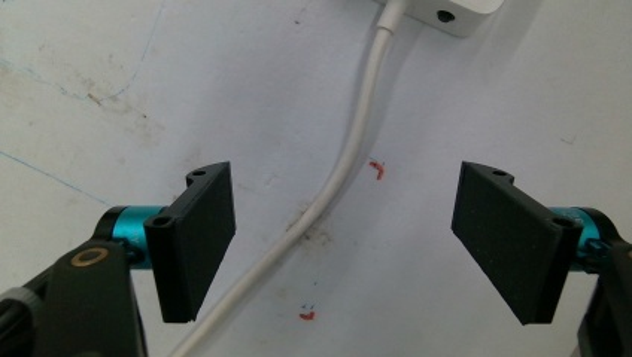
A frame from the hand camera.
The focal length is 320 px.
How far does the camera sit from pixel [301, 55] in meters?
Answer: roughly 0.179 metres
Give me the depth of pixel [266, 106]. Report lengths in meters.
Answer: roughly 0.182 metres
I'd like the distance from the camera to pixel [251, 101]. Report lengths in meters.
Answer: roughly 0.183 metres
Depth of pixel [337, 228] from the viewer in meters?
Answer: roughly 0.184 metres
